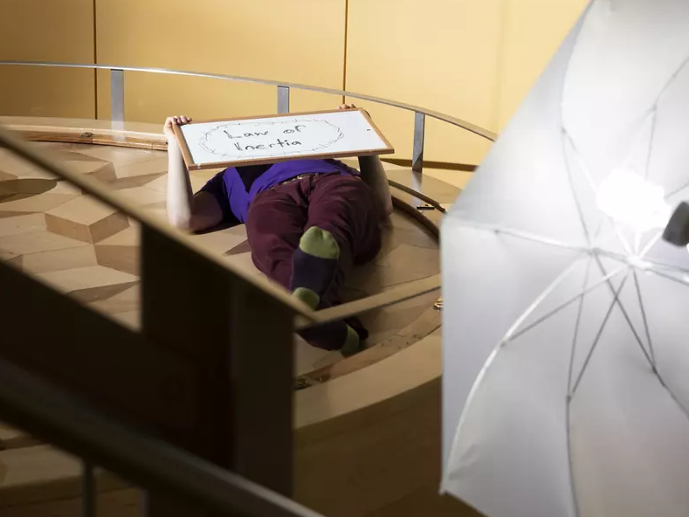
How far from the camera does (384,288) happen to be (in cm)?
325

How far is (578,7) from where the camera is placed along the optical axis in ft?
18.7

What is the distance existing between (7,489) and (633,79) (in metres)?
1.40

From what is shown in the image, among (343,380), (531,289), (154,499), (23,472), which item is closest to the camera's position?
(154,499)

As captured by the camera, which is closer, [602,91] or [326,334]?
[602,91]

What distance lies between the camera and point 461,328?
4.12ft

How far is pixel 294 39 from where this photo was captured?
6.12 metres

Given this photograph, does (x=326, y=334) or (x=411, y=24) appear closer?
(x=326, y=334)

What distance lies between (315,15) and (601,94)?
506 cm

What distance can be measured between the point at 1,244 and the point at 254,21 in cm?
292

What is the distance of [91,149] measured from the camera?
16.6 feet

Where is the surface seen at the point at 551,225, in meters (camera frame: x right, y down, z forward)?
(0.25, -0.04, 1.20)

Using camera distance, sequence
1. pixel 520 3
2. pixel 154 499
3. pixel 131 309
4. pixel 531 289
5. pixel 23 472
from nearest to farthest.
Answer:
pixel 154 499 < pixel 531 289 < pixel 23 472 < pixel 131 309 < pixel 520 3

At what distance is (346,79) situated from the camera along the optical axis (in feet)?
20.1

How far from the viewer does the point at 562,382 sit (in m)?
1.25

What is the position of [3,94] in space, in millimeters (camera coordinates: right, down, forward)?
(-2111, -1017, 6297)

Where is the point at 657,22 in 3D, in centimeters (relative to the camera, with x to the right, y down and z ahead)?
(37, -28, 116)

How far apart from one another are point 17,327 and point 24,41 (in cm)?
575

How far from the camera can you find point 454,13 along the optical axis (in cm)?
589

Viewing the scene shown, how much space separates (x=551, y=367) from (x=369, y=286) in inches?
81.2

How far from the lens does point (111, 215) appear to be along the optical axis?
4067 millimetres

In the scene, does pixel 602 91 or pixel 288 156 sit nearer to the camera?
pixel 602 91

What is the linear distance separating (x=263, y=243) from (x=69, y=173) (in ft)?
8.12
